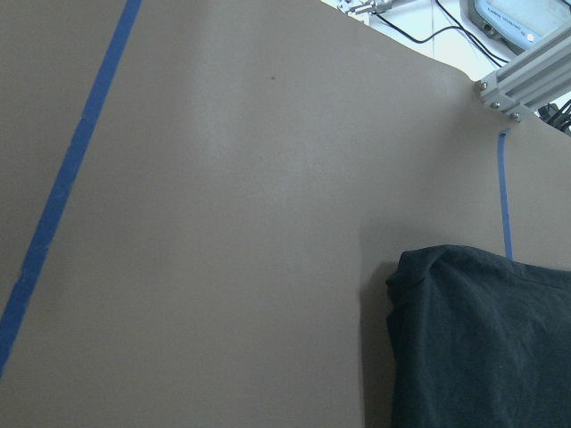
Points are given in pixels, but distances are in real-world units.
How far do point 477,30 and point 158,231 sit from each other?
2.352 feet

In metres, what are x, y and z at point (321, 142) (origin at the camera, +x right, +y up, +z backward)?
(0.031, 0.064, -0.357)

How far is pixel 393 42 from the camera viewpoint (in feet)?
1.459

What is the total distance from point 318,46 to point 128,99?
190 millimetres

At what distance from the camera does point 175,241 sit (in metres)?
0.274

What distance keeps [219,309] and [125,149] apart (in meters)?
0.124

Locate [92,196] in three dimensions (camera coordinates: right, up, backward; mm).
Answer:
(-121, 12, -260)

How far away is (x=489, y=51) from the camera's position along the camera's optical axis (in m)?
0.734

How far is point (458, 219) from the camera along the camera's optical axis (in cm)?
40.3

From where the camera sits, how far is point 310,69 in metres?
0.379

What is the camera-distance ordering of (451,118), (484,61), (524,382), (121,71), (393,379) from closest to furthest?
1. (121,71)
2. (393,379)
3. (524,382)
4. (451,118)
5. (484,61)

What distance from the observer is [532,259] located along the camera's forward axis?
43.5 centimetres

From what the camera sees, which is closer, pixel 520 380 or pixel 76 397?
pixel 76 397

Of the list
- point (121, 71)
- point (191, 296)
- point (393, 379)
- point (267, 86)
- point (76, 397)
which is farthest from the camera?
point (267, 86)

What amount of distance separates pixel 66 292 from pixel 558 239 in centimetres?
49.0

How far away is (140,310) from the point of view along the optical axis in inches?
9.91

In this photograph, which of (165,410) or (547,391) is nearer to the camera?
(165,410)

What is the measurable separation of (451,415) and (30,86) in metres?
0.385

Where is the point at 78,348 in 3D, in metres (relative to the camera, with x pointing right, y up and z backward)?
(-0.116, -0.074, -0.231)

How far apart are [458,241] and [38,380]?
34.9 cm

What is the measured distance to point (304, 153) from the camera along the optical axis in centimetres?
34.5

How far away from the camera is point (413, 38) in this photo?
646mm

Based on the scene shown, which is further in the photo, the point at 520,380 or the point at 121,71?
the point at 520,380
